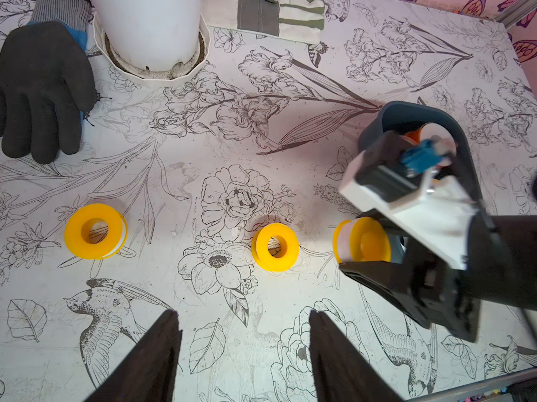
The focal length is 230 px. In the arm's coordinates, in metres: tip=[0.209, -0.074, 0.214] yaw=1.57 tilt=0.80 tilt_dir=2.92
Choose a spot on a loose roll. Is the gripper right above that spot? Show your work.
Loose roll: at (274, 246)
Spot straight below the gripper: (209, 288)
Error right in the picture ≈ 0.088 m
Error up in the picture ≈ 0.051 m
Picture right, in the arm's axes = (cos(yaw), sin(yaw)) = (cos(1.57), sin(1.57)) = (0.001, 1.000)
Picture up, in the arm's axes = (-sin(yaw), cos(yaw)) = (-1.000, 0.001)
Move = error right · picture right + error up · picture up = 0.088 · (0.001, 1.000) + 0.051 · (-1.000, 0.001) = (-0.051, 0.088) m
Goal = tip + move = (0.209, -0.074) + (-0.051, 0.088) = (0.158, 0.014) m
Distance to move = √((-0.051)² + 0.088²) = 0.102 m
Lined up (within 0.02 m)? 0.102 ≥ 0.02, so no
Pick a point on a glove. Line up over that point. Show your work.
Glove: at (36, 89)
Spot straight below the gripper: (209, 288)
Error right in the picture ≈ -0.223 m
Error up in the picture ≈ 0.219 m
Picture right, in the arm's axes = (cos(yaw), sin(yaw)) = (cos(1.57), sin(1.57)) = (0.001, 1.000)
Picture up, in the arm's axes = (-sin(yaw), cos(yaw)) = (-1.000, 0.001)
Move = error right · picture right + error up · picture up = -0.223 · (0.001, 1.000) + 0.219 · (-1.000, 0.001) = (-0.219, -0.223) m
Goal = tip + move = (0.209, -0.074) + (-0.219, -0.223) = (-0.010, -0.297) m
Distance to move = √((-0.219)² + (-0.223)²) = 0.313 m
Lined up already (within 0.02 m)? 0.313 ≥ 0.02, so no
